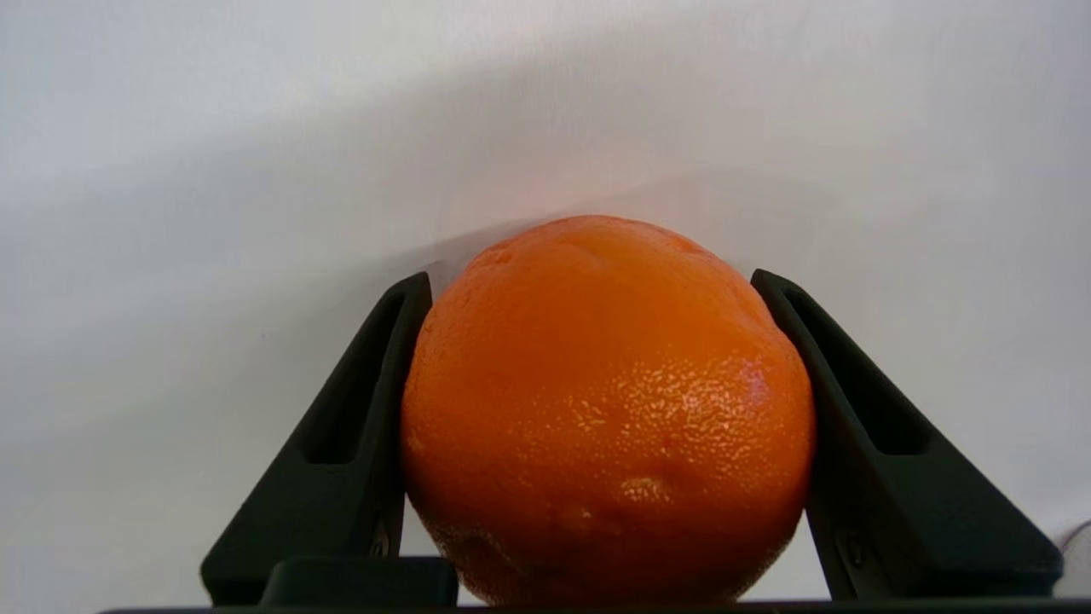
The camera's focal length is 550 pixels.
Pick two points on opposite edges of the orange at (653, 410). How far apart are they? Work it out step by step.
True span ≈ 6.1 cm
Endpoints: (402, 410), (812, 410)
Span in pixels = 812 - 402 = 410 px
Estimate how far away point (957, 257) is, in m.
0.15
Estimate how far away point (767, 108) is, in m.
0.13
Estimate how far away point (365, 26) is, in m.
0.11
